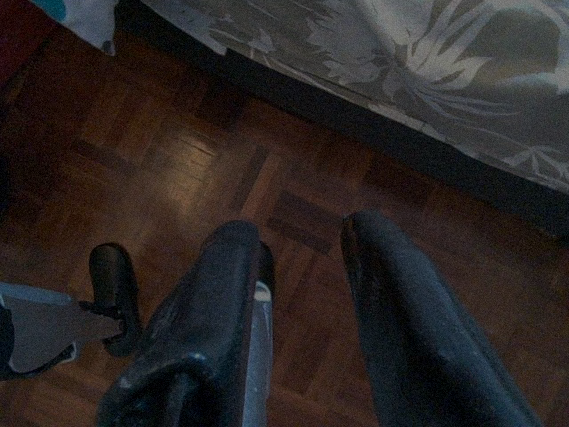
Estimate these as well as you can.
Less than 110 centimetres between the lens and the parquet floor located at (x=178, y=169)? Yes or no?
Yes.

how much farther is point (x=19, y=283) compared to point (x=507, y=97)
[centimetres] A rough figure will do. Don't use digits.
Thirty-nine centimetres.

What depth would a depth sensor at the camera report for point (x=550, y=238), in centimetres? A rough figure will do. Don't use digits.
Sixty-nine centimetres.

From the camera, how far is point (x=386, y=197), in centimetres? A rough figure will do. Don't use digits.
Sixty-eight centimetres.

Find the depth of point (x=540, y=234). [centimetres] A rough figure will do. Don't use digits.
Sixty-nine centimetres.

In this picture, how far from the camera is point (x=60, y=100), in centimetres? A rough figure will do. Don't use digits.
Sixty-six centimetres.

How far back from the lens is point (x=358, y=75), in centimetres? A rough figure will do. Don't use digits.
Thirty-six centimetres.

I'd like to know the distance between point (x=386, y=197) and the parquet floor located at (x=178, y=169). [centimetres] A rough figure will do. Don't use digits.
Forty centimetres.

